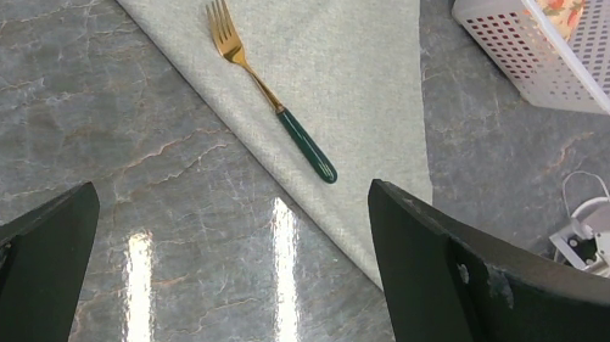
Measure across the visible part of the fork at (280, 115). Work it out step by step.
Real span ≈ 17.9 cm
Endpoints: (208, 5), (321, 178)
Span in the image = √((321 - 208)² + (178 - 5)²) = 207 px
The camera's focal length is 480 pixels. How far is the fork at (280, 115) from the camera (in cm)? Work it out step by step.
Depth = focal length × real span / span in the image = 480 × 17.9 / 207 = 41.5 cm
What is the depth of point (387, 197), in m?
0.130
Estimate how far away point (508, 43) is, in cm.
53.0
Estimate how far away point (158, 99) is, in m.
0.363
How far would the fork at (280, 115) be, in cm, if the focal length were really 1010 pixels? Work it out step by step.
Depth = focal length × real span / span in the image = 1010 × 17.9 / 207 = 87.3 cm
